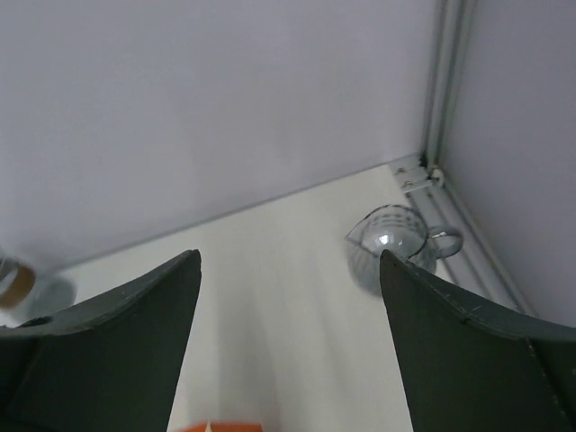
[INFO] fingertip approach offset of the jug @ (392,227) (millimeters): 233
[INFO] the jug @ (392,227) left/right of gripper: right
